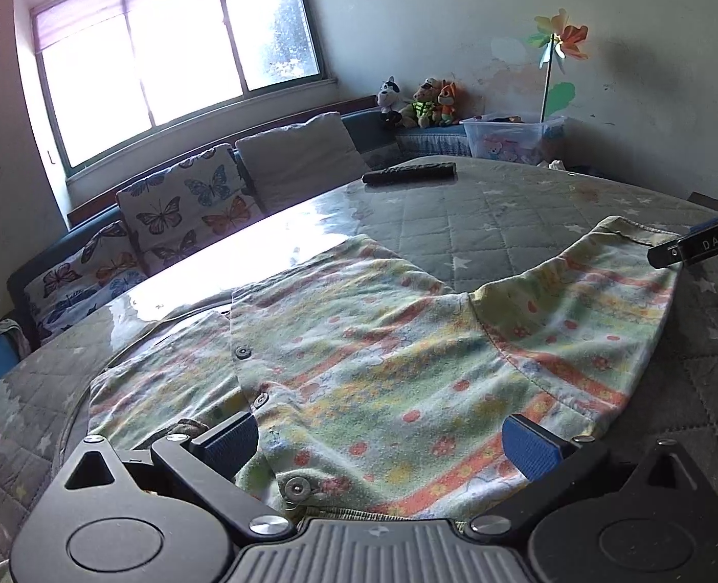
**Quick one: depth of the surface at x=304, y=478, in inches? No need to be exact.**
6 in.

**From the camera, how far is the surface at x=567, y=468, in inches? No need to be exact.**
3 in.

**In this picture, how far from the camera is the surface at x=195, y=285, in inches? No need to be exact.**
18 in.

**I'd like to know which is nearer the camera: the surface at x=124, y=141 or the surface at x=341, y=427.**
The surface at x=341, y=427.

**the depth at the surface at x=603, y=180, in inches? No need to be exact.**
19 in.

**Checking: how far is the surface at x=124, y=141 from the surface at x=145, y=294, in inches? No need to be exact.**
89 in.

**Find the distance between the surface at x=145, y=294 and the camera. Use inches. No need to be exact.**
19 in.

